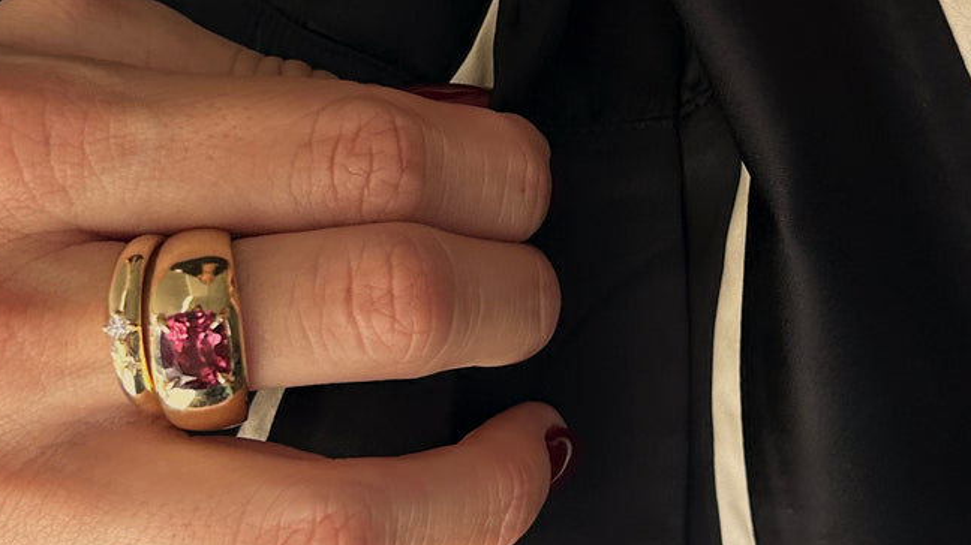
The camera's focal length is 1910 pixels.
In this picture, how far from the camera is the pink tourmaline ring near (195, 333)? Answer: 19.0 centimetres.
